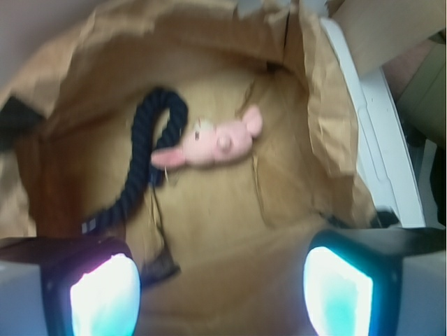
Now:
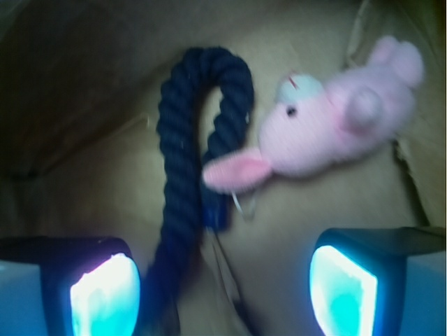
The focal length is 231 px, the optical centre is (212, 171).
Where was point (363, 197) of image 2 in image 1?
[233, 183]
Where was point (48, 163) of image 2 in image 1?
[56, 134]
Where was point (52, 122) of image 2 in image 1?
[67, 111]
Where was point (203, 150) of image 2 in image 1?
[154, 144]
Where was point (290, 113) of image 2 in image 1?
[196, 136]
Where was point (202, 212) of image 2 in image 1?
[148, 176]
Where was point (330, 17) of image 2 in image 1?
[237, 84]
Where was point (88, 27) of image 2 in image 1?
[102, 68]
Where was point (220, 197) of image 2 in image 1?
[157, 170]
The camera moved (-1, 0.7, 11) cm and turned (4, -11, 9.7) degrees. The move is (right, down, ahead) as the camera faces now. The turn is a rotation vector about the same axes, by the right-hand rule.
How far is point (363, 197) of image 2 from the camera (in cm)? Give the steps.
Same point in image 1: (233, 183)
Lens distortion: too large to triangulate
Estimated depth ≈ 11.7 cm
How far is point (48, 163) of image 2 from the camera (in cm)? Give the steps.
Same point in image 1: (56, 134)
Lens distortion: too large to triangulate
Estimated depth ≈ 13.8 cm
